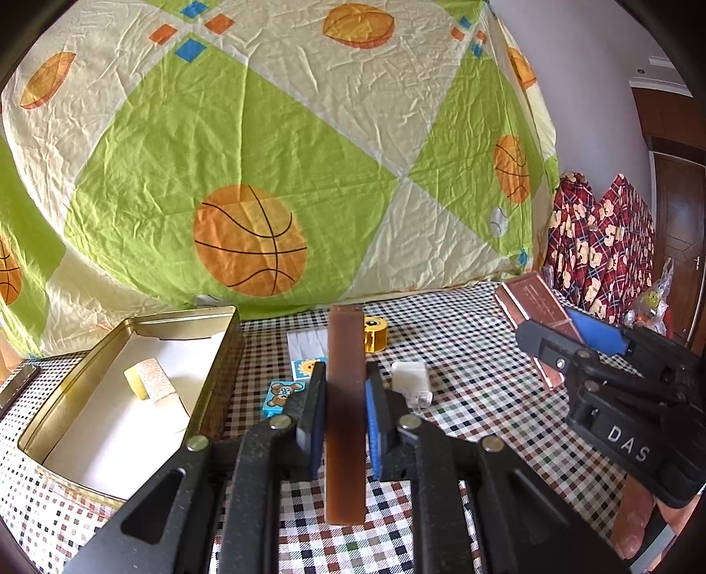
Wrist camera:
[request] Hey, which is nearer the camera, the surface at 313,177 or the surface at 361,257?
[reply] The surface at 313,177.
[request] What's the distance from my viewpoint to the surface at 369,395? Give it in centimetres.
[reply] Around 9 cm.
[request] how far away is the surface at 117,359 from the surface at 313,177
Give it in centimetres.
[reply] Around 37 cm.
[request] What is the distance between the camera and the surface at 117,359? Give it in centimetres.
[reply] Around 27 cm.
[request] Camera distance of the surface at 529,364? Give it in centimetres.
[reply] Around 27 cm.
